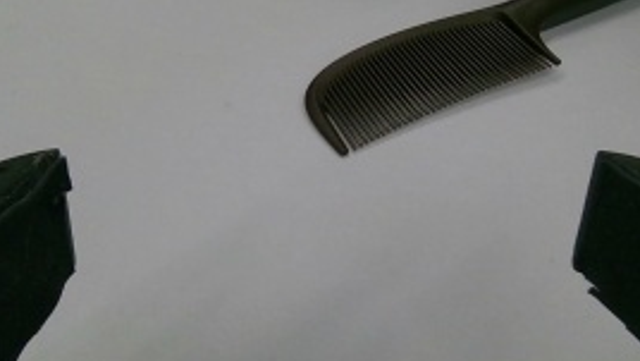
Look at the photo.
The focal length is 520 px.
- what depth is pixel x=514, y=41 at
Report lengths in cm.
- Around 23.6 centimeters
- Using depth, how far is pixel x=206, y=156 from pixel x=514, y=147 (cm)?
- Around 12.3 centimeters
- Pixel x=65, y=41 vs pixel x=514, y=147: is the first one farther from the camera?
- Yep
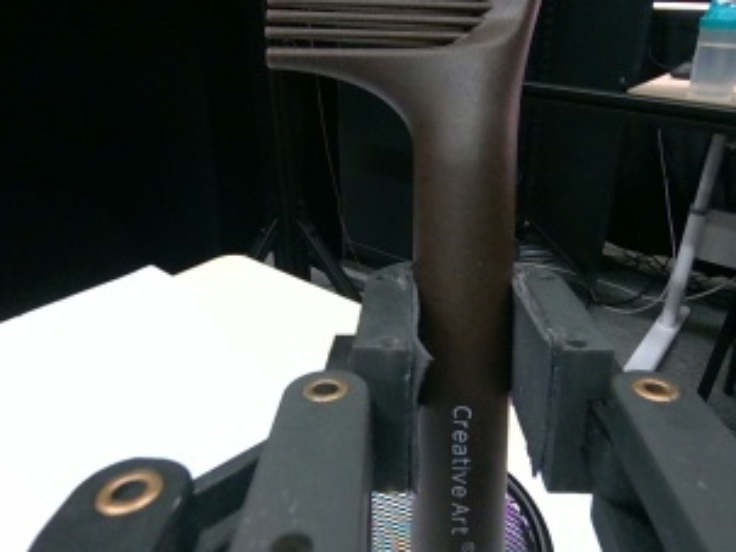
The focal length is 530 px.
- what depth is pixel x=562, y=438 at
Report lengths in cm.
- Around 6.9 centimeters
- Using depth, how far is pixel x=482, y=480 from pixel x=479, y=57 (cm)?
- Around 6.4 centimeters
- Pixel x=193, y=132 vs pixel x=482, y=480: is the first one farther from the camera?
- Yep
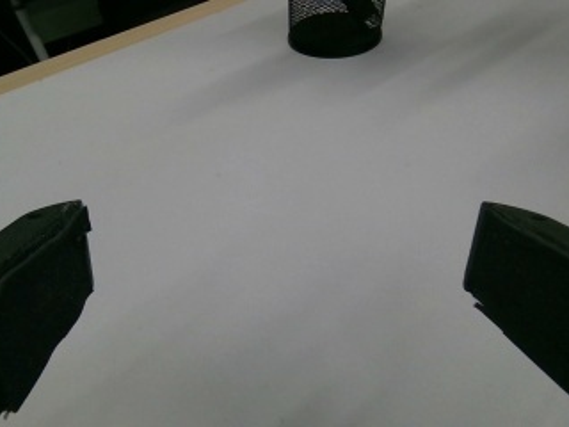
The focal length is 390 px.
- what depth is pixel x=500, y=209 at
Report lengths in cm.
- Around 8.8 centimeters
- Using depth, how far is pixel x=118, y=271 from pixel x=304, y=200 (cm)?
- Around 10.6 centimeters
- Pixel x=377, y=326 vs pixel x=77, y=264: is the first one farther from the camera?
- Yep
